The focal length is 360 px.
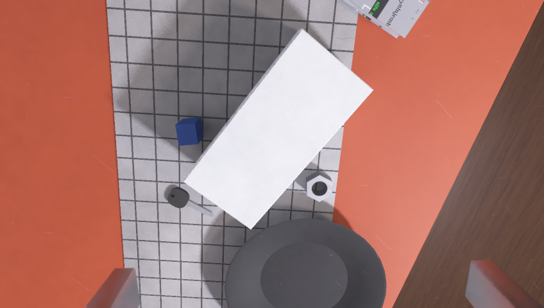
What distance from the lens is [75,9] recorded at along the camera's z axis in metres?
0.331

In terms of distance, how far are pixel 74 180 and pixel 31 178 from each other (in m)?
0.046

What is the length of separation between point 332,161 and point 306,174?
30mm

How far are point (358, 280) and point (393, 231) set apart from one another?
68 millimetres

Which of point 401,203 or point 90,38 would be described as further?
point 401,203

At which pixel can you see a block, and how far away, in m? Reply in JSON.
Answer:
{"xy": [189, 131], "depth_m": 0.333}

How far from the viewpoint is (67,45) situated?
34.0 centimetres

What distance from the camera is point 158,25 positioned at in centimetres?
33.3

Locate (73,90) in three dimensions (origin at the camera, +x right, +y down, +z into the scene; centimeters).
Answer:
(-19.6, -6.2, 35.3)

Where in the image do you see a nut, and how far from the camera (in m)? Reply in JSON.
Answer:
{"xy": [321, 193], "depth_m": 0.373}

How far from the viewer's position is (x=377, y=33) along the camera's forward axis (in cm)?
33.5

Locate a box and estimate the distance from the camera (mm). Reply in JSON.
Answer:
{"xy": [277, 129], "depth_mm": 306}

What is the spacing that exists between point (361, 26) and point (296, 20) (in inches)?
2.39

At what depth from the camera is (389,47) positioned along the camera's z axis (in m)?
0.339

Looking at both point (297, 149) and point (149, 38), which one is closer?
point (297, 149)

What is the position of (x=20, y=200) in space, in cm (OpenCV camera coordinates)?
(-27.3, 5.1, 38.9)

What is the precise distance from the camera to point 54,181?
1.253 feet

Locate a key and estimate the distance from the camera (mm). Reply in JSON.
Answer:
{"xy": [184, 201], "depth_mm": 382}

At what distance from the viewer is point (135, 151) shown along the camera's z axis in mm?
370

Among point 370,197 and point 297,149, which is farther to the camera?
point 370,197

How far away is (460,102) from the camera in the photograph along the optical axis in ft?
1.160

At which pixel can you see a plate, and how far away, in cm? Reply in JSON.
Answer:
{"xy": [306, 269], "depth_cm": 40.5}
